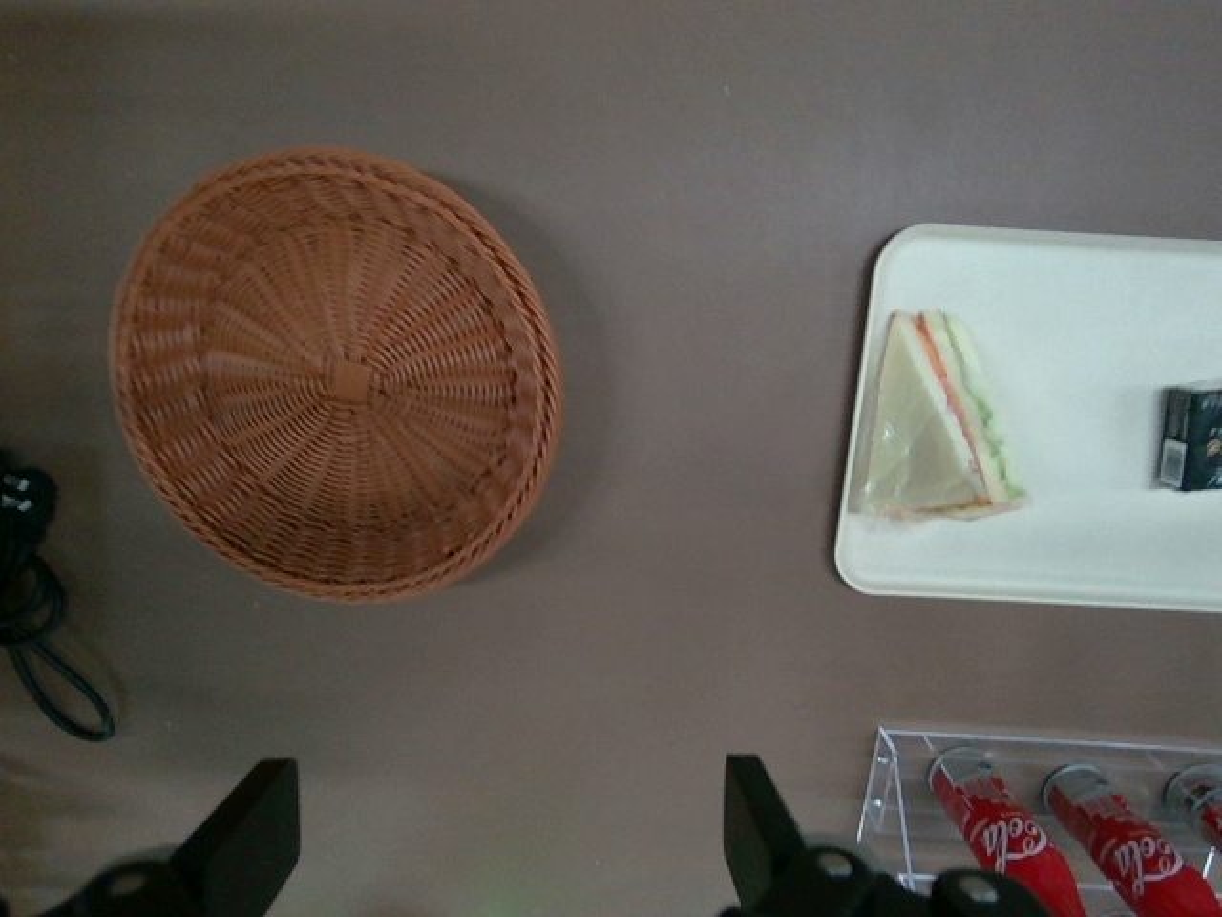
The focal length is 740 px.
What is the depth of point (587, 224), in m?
0.501
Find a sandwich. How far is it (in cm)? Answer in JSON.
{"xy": [936, 419], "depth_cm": 53.1}
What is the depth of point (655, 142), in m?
0.488
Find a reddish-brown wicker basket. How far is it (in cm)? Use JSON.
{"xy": [337, 373], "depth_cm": 51.5}
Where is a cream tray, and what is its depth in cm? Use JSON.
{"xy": [1108, 566], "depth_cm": 56.0}
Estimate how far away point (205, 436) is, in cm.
51.7
